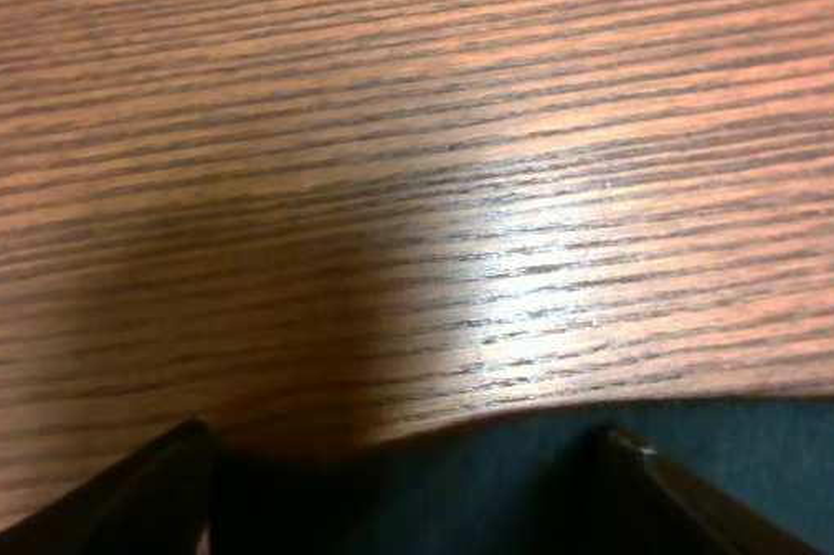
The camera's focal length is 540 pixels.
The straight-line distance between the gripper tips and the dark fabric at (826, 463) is 79 mm.
